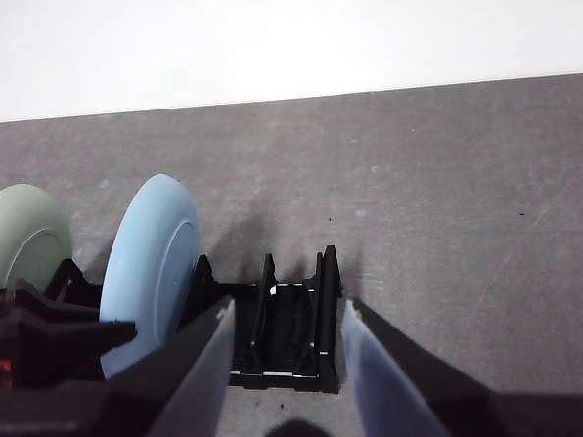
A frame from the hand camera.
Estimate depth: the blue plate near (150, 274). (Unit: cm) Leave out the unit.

33.4

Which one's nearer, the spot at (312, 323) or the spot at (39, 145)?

spot at (312, 323)

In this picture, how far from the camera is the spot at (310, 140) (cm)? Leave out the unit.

68.8

